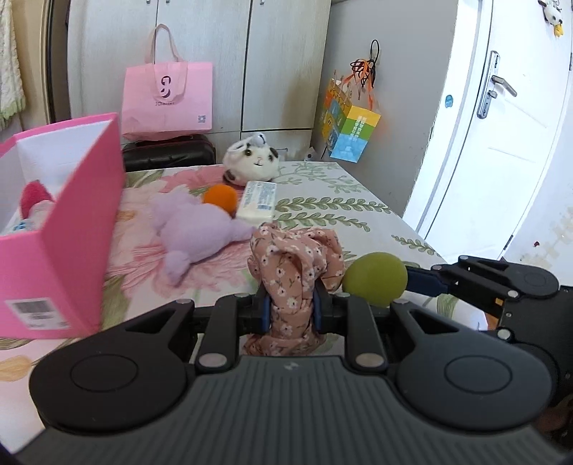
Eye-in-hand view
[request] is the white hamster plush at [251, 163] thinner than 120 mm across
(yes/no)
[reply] Yes
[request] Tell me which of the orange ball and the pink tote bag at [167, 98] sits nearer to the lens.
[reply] The orange ball
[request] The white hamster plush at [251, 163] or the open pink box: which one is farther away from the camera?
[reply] The white hamster plush
